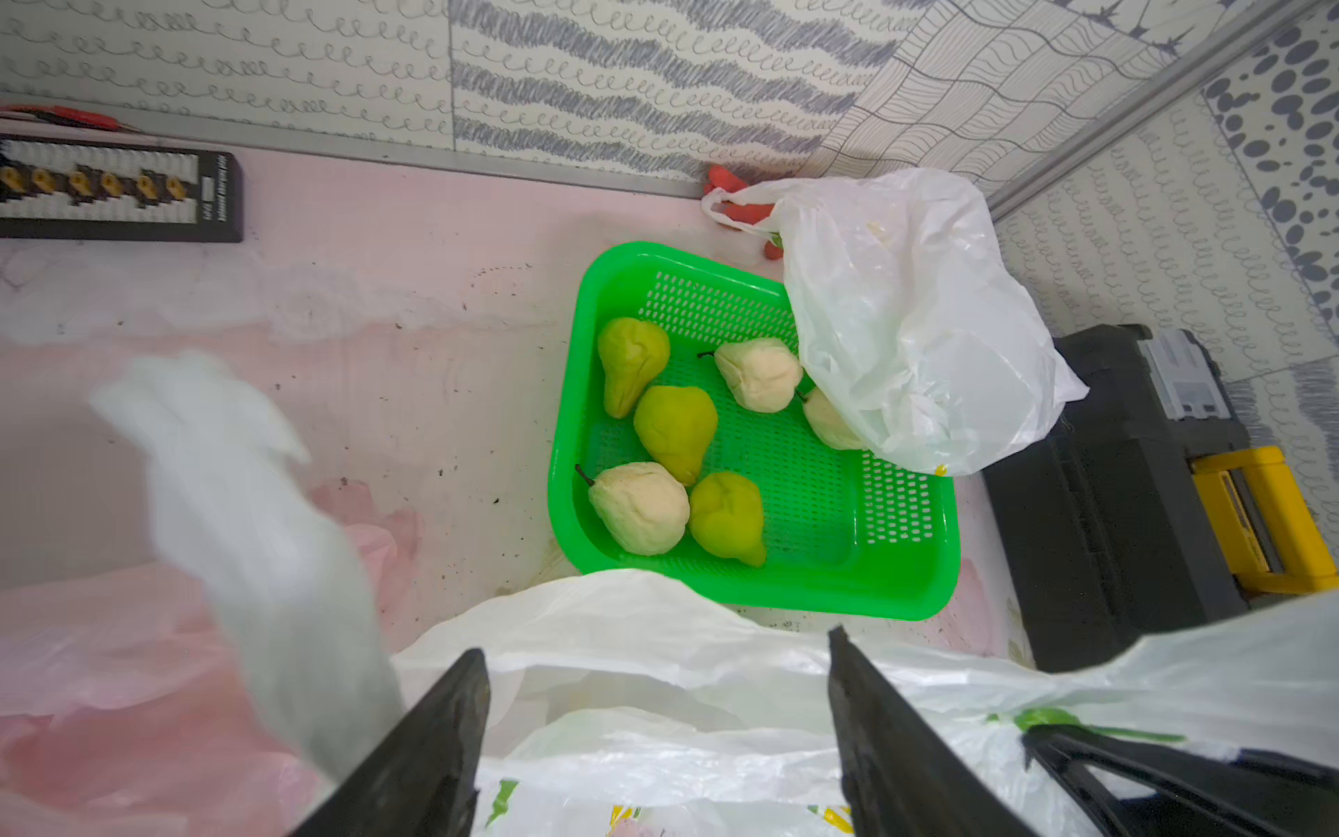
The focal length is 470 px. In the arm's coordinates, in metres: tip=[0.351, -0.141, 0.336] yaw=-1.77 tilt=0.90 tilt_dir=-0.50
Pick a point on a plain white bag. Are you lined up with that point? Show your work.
Plain white bag: pixel (932, 358)
Going straight down, the gripper lands at: (520, 624)
Gap right in the picture: about 0.327 m
Gap up in the picture: about 0.206 m
Picture right, in the arm's axes = (cos(yaw), sin(yaw)) = (cos(-1.77), sin(-1.77)) = (-0.198, -0.980)
Picture up, in the arm's axes = (-sin(yaw), cos(yaw)) = (0.980, -0.198)
Move = gap right * picture right + gap up * picture up = 0.327 * (-0.198, -0.980) + 0.206 * (0.980, -0.198) = (0.137, -0.361) m
New position = tip + move = (0.351, -0.141) + (0.137, -0.361) = (0.488, -0.502) m
Length of the move = sqrt(0.137^2 + (-0.361)^2) = 0.386 m
Lined up (within 0.02 m)? 0.386 >= 0.02, so no
